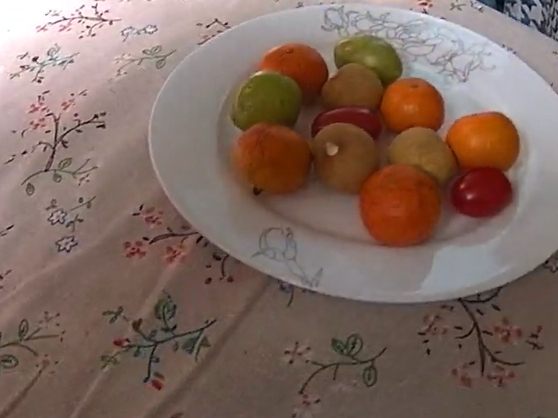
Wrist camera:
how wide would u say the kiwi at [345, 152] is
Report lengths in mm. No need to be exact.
26mm
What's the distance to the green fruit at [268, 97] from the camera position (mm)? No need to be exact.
250mm
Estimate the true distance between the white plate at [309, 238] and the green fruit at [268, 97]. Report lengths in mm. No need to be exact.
66mm
